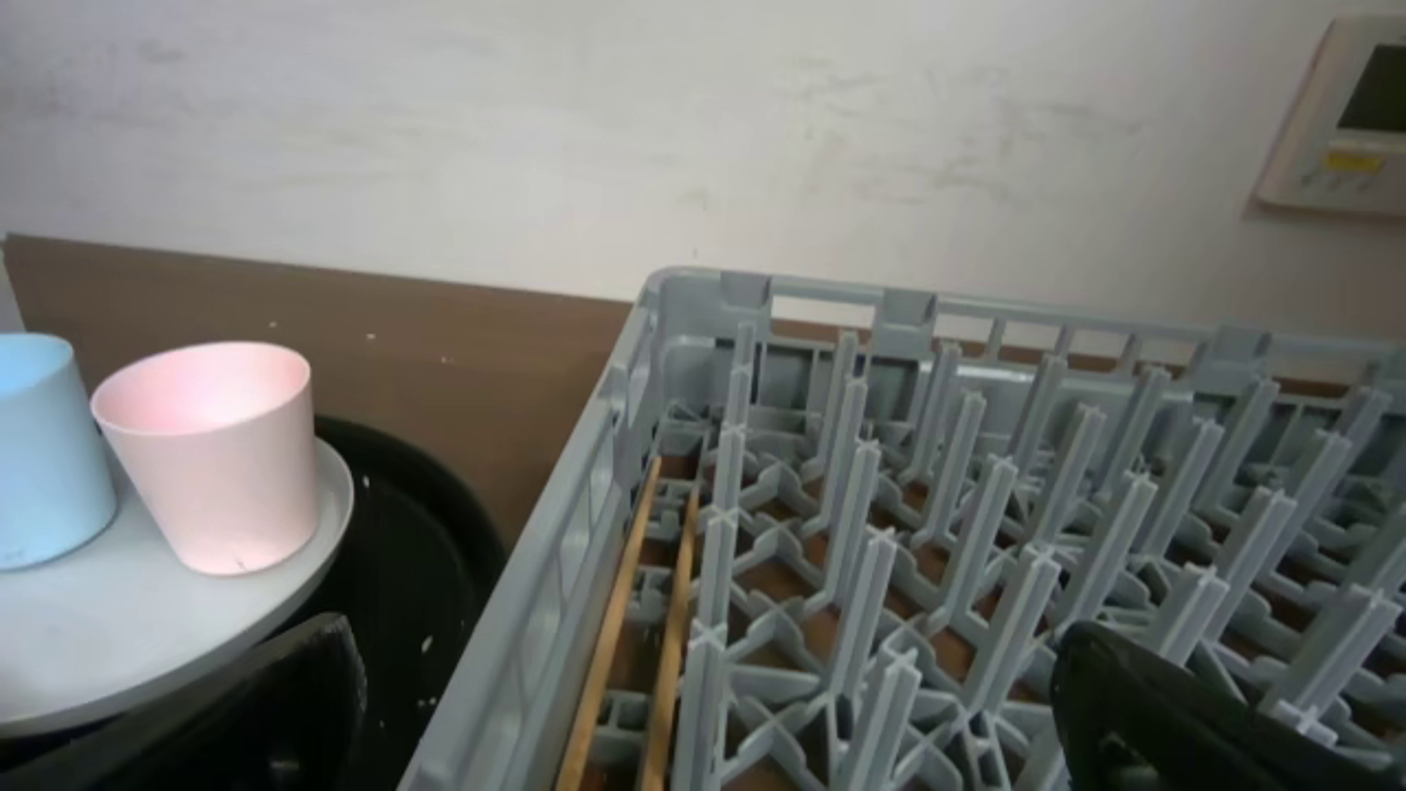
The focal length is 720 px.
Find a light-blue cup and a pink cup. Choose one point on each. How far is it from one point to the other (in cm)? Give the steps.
Light-blue cup: at (56, 482), depth: about 30.5 cm
Pink cup: at (227, 486), depth: about 28.2 cm
Offset in the image plane: about 9.0 cm
Depth offset = 30.5 - 28.2 = 2.3 cm
Straight-line distance = sqrt(offset in the image plane^2 + depth offset^2) = sqrt(9.0^2 + 2.3^2) = 9.3 cm
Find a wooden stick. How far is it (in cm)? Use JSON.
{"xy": [583, 728], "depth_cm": 24.8}
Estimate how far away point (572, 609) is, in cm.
24.6
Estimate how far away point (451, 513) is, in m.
0.35
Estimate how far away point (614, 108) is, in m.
0.56
